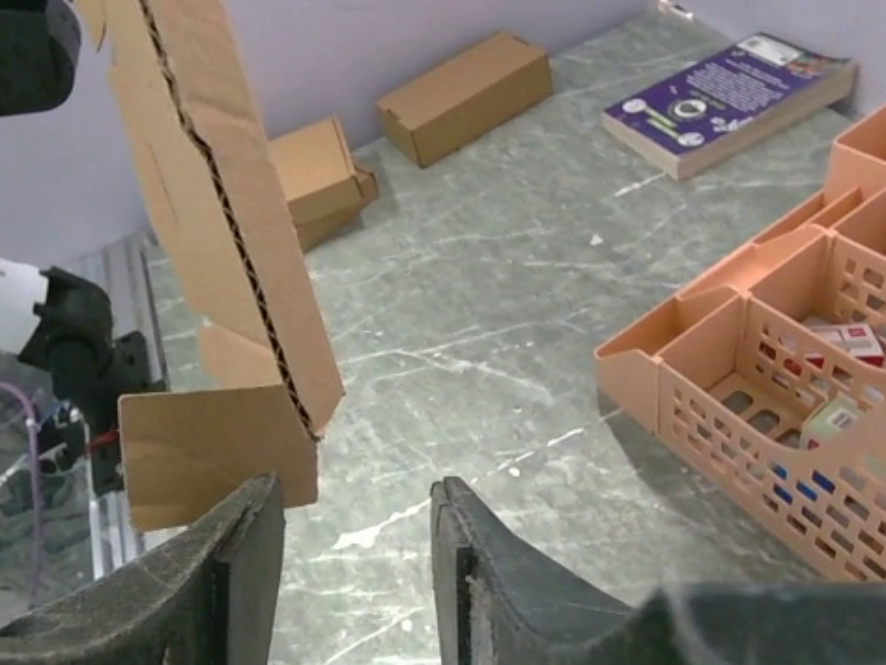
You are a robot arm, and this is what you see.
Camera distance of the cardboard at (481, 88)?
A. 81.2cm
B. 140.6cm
A. 81.2cm
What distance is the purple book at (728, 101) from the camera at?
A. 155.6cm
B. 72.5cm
B. 72.5cm
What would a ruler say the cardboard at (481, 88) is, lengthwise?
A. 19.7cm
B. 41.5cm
A. 19.7cm
